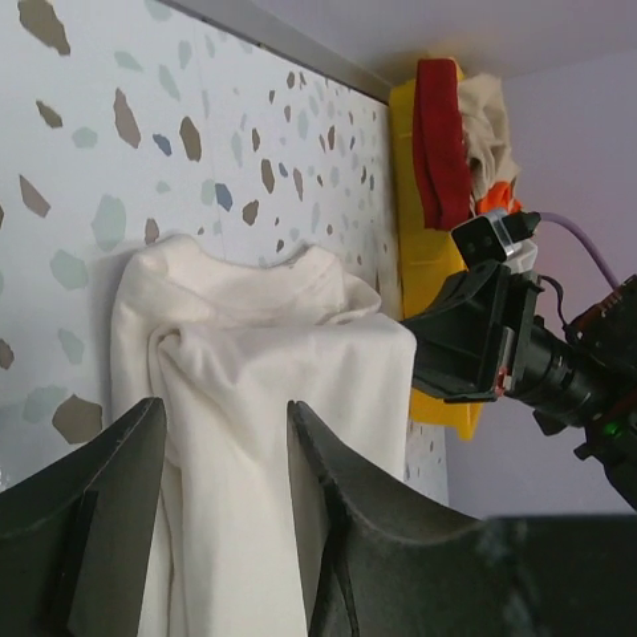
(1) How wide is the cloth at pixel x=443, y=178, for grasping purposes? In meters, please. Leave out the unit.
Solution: 0.04
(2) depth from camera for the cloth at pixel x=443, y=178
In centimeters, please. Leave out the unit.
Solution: 47
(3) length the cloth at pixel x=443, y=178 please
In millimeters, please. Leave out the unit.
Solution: 154
